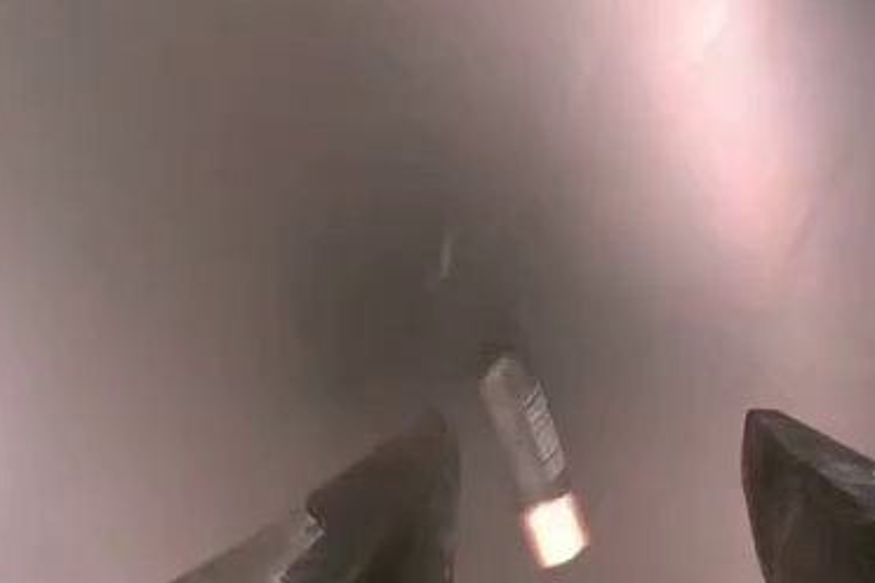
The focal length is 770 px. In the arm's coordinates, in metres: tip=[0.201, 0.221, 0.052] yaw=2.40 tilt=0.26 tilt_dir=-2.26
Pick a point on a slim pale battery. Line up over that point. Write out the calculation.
Slim pale battery: pixel (511, 393)
Spot straight below the gripper: (575, 374)
Gap right in the picture ≈ -0.014 m
Gap up in the picture ≈ -0.003 m
Picture right, in the arm's axes = (cos(yaw), sin(yaw)) = (cos(2.40), sin(2.40)) = (-0.737, 0.675)
Picture up, in the arm's axes = (-sin(yaw), cos(yaw)) = (-0.675, -0.737)
Move = gap right × picture right + gap up × picture up = -0.014 × (-0.737, 0.675) + (-0.003) × (-0.675, -0.737) = (0.012, -0.007) m
New position = tip + move = (0.201, 0.221) + (0.012, -0.007) = (0.213, 0.214) m
Distance to move = √(0.012² + (-0.007)²) = 0.014 m
Lined up already (within 0.02 m)? 0.014 < 0.02, so yes
